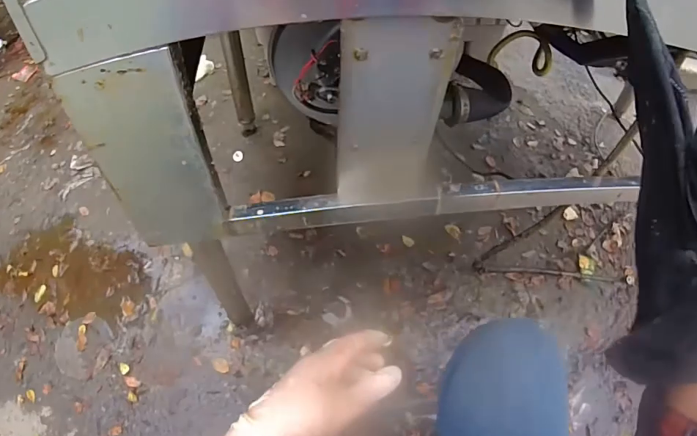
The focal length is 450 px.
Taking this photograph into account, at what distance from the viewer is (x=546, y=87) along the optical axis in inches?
55.13

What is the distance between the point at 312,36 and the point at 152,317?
0.765m

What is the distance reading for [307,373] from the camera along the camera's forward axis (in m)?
0.342

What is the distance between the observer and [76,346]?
2.920 ft

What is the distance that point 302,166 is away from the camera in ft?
4.016

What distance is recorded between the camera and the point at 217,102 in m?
1.363

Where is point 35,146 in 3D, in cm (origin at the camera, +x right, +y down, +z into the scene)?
(-111.6, -29.6, 130.7)

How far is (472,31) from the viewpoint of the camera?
1.361 m

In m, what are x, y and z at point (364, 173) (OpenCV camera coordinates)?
(0.019, -0.053, 0.538)

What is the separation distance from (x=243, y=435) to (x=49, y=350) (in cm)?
89.4

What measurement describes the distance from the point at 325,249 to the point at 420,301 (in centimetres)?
25.3

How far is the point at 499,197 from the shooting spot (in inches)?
22.60

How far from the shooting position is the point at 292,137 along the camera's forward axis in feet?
4.111

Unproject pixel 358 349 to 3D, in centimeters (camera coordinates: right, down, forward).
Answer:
(0.8, 11.2, 37.2)

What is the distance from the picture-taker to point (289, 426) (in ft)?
1.016
